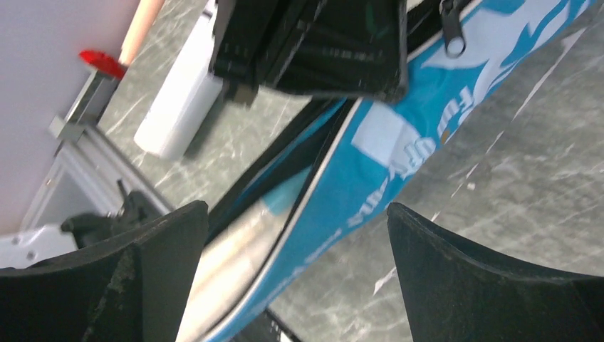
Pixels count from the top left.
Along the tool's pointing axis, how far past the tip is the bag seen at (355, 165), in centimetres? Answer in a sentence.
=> Moving straight along its axis, the tool tip reaches the level of the bag seen at (355, 165) after 3.3 centimetres.
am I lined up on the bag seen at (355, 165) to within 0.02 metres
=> nope
